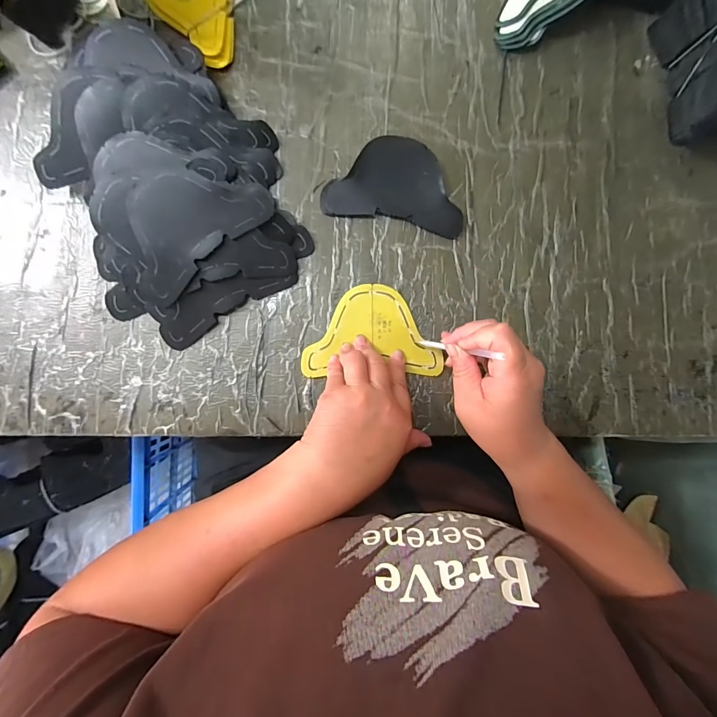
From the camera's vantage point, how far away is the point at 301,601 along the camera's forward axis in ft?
0.730

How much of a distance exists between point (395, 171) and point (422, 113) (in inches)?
2.95

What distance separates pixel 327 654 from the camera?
20.1cm

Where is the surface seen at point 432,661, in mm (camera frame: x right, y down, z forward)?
(39, 157, 198)

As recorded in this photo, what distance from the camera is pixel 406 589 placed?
0.230 meters

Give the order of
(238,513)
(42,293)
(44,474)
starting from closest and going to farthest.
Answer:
(238,513) < (42,293) < (44,474)

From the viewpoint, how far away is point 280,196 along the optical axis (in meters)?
0.361

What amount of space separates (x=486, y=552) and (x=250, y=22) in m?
0.522

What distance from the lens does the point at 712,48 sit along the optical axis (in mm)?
307

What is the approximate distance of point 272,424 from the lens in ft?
1.169

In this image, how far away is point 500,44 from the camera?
1.184 feet

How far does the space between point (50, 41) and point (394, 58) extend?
330mm

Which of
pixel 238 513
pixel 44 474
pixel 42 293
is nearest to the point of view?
pixel 238 513

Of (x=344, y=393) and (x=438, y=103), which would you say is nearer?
(x=344, y=393)

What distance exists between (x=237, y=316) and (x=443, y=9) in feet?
1.272

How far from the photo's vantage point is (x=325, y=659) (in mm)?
199

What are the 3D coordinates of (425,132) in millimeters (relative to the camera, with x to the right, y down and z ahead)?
(71, -236, 364)

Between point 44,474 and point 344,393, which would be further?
point 44,474

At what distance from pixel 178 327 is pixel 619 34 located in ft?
1.805

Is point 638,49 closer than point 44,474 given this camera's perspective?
Yes

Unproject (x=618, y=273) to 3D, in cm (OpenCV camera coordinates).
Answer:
(27.1, -9.0, 36.4)

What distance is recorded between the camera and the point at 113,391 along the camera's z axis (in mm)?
352

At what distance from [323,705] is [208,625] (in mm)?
74
